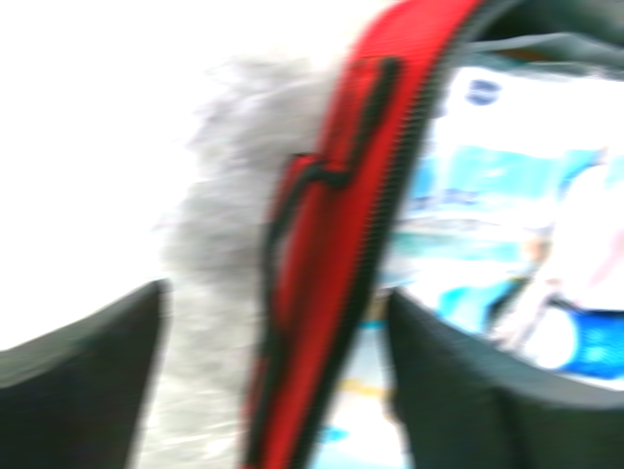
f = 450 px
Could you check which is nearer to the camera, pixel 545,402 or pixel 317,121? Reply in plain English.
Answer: The nearer one is pixel 545,402.
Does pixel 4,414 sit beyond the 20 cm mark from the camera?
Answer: no
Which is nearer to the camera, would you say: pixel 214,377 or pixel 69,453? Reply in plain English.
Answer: I'd say pixel 69,453.
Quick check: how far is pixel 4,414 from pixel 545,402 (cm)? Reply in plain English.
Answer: It's about 7.5 cm.
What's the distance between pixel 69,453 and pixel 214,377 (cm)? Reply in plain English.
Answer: Estimated: 14.1 cm.
